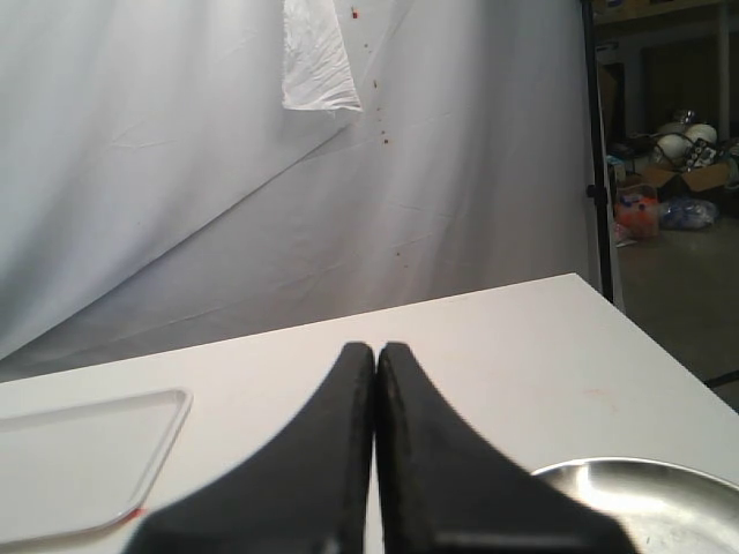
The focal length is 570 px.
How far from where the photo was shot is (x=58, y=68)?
1092 millimetres

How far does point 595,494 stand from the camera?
384mm

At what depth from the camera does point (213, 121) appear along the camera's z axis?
117.7cm

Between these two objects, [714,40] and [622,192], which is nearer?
[622,192]

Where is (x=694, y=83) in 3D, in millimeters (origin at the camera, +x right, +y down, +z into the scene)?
(2591, -1358, 4563)

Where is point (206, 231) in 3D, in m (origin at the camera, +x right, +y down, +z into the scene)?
(-0.356, -0.051, 1.253)

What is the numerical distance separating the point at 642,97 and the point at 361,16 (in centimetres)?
441.4

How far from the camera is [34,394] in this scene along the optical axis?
693 mm

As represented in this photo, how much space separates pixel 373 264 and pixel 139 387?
742 mm

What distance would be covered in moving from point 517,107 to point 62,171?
0.976 meters

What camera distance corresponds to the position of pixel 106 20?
1.087 metres

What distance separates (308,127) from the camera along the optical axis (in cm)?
122.0

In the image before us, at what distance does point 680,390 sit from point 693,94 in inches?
194.10

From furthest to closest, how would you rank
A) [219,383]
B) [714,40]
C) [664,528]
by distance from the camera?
[714,40]
[219,383]
[664,528]

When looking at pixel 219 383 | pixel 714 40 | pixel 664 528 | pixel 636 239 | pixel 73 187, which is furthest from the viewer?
pixel 714 40

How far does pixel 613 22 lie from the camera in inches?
176.54

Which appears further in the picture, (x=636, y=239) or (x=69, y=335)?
(x=636, y=239)

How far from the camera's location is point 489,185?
4.391 ft

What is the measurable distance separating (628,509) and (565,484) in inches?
1.61

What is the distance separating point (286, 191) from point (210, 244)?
20.6 cm

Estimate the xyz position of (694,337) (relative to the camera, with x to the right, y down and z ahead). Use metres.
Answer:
(1.223, 0.312, 2.154)

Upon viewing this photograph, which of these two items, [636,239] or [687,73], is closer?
[636,239]

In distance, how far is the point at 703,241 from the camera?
3027mm
